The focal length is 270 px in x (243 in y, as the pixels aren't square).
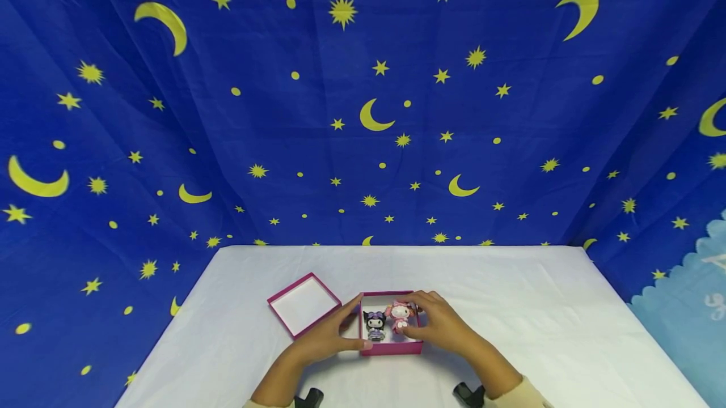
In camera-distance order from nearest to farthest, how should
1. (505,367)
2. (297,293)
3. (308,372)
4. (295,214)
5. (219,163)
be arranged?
(505,367)
(308,372)
(219,163)
(297,293)
(295,214)

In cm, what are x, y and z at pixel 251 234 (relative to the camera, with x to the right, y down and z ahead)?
(-31.3, 9.3, 74.0)

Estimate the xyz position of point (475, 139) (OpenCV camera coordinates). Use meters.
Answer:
(0.227, -0.150, 0.555)

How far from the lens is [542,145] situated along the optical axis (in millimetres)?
546

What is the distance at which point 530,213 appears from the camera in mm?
669

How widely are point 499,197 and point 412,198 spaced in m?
0.20

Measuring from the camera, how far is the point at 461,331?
444 mm

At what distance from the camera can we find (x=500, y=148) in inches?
22.13

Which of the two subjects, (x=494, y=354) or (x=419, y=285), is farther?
(x=419, y=285)

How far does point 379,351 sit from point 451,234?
0.37 metres

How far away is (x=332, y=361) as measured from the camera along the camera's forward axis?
0.52 meters

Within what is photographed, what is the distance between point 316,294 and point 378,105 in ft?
1.56

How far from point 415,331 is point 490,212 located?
1.213ft

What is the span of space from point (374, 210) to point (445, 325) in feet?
1.11

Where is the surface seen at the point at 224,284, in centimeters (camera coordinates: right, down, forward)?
(-35.0, 22.4, 66.7)

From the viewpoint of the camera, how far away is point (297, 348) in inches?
17.16

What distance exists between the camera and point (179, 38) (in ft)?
1.34

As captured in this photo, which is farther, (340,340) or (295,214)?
(295,214)

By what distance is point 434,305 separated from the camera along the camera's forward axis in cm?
48.2

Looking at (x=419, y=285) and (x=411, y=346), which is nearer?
(x=411, y=346)

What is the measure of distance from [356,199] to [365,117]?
0.23 meters

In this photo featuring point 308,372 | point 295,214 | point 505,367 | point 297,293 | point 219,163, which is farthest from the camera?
point 295,214

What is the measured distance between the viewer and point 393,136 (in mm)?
555
